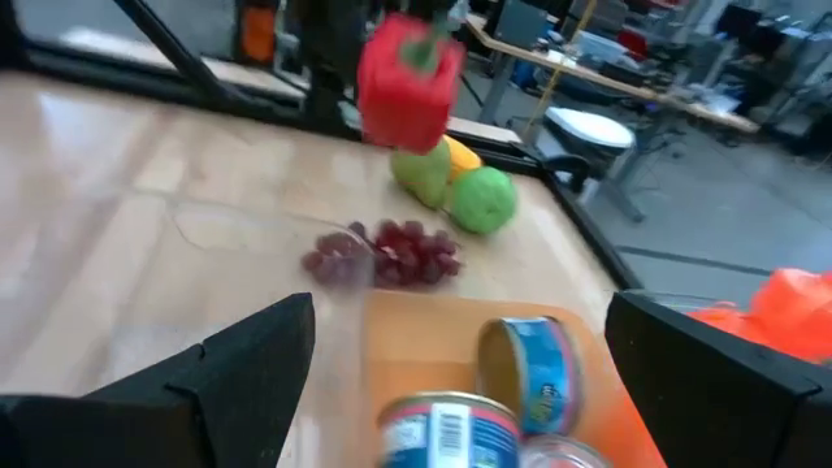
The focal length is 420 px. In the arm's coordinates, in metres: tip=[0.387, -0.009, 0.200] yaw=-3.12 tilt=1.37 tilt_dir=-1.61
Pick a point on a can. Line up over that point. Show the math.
Can: at (449, 429)
Where the gripper would land: below the picture
Error right in the picture ~ 0.036 m
Error up in the picture ~ 0.040 m
Picture right, in the arm's axes = (cos(yaw), sin(yaw)) = (cos(-3.12), sin(-3.12)) = (-1.000, -0.022)
Picture up, in the arm's axes = (-sin(yaw), cos(yaw)) = (0.022, -1.000)
Move = error right * picture right + error up * picture up = 0.036 * (-1.000, -0.022) + 0.040 * (0.022, -1.000) = (-0.035, -0.041) m
New position = tip + move = (0.387, -0.009) + (-0.035, -0.041) = (0.352, -0.050) m
Length of the move = sqrt((-0.035)**2 + (-0.041)**2) = 0.054 m
Lined up before the move (within 0.02 m)? 0.054 >= 0.02, so no
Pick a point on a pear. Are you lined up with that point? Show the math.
Pear: at (420, 169)
Where the gripper would land: below the picture
Error right in the picture ~ 0.024 m
Error up in the picture ~ 0.379 m
Picture right, in the arm's axes = (cos(yaw), sin(yaw)) = (cos(-3.12), sin(-3.12)) = (-1.000, -0.022)
Picture up, in the arm's axes = (-sin(yaw), cos(yaw)) = (0.022, -1.000)
Move = error right * picture right + error up * picture up = 0.024 * (-1.000, -0.022) + 0.379 * (0.022, -1.000) = (-0.016, -0.380) m
New position = tip + move = (0.387, -0.009) + (-0.016, -0.380) = (0.371, -0.389) m
Length of the move = sqrt((-0.016)**2 + (-0.380)**2) = 0.380 m
Lined up (within 0.02 m)? 0.380 >= 0.02, so no
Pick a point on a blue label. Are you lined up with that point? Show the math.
Blue label: at (538, 338)
Where the gripper would land: below the picture
Error right in the picture ~ 0.102 m
Error up in the picture ~ 0.116 m
Picture right, in the arm's axes = (cos(yaw), sin(yaw)) = (cos(-3.12), sin(-3.12)) = (-1.000, -0.022)
Picture up, in the arm's axes = (-sin(yaw), cos(yaw)) = (0.022, -1.000)
Move = error right * picture right + error up * picture up = 0.102 * (-1.000, -0.022) + 0.116 * (0.022, -1.000) = (-0.099, -0.118) m
New position = tip + move = (0.387, -0.009) + (-0.099, -0.118) = (0.288, -0.127) m
Length of the move = sqrt((-0.099)**2 + (-0.118)**2) = 0.154 m
Lined up (within 0.02 m)? 0.154 >= 0.02, so no
